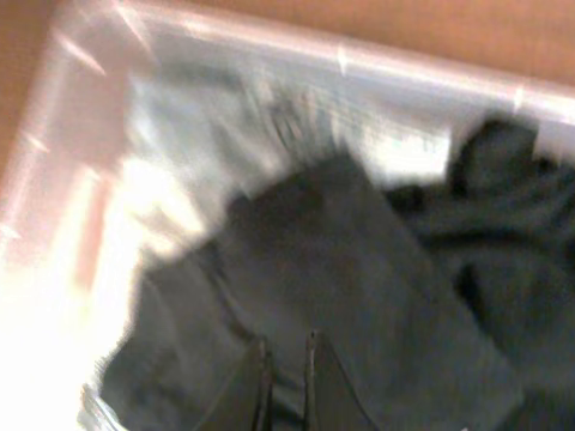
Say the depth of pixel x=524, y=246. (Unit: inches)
approximately 6.6 in

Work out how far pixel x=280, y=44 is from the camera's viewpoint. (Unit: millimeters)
approximately 189 mm

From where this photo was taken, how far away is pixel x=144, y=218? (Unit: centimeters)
approximately 21.6 cm

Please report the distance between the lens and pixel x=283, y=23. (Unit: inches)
approximately 13.3 in

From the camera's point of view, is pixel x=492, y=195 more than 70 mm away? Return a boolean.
true

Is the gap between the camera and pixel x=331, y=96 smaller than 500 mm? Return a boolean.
true

